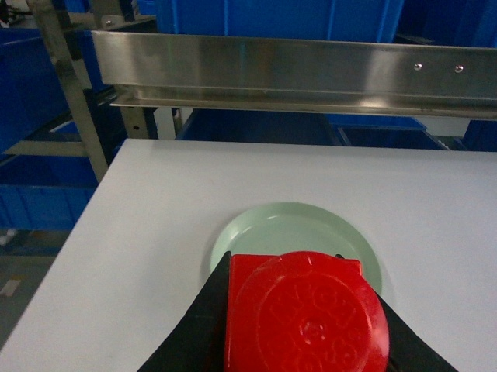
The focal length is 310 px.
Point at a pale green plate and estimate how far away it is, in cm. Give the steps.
Position in the image: (291, 229)
Endpoints: (220, 233), (373, 251)
Apparent size = √((373 − 220)² + (251 − 233)²) = 154 px
True size ≈ 18.1 cm
Depth = focal length × true size ÷ apparent size = 310 × 18.1 ÷ 154 = 36.4 cm
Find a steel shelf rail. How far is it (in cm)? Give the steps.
Position in the image: (296, 73)
Endpoints: (293, 110), (296, 40)
Apparent size = √((296 − 293)² + (110 − 40)²) = 70 px
True size ≈ 9.3 cm
Depth = focal length × true size ÷ apparent size = 310 × 9.3 ÷ 70 = 41.2 cm
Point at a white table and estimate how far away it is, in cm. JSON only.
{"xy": [154, 209], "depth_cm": 41.2}
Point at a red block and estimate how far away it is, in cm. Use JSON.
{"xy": [304, 314], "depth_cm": 6.2}
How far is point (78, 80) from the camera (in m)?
0.559
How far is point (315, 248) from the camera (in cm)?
36.8
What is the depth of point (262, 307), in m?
0.060
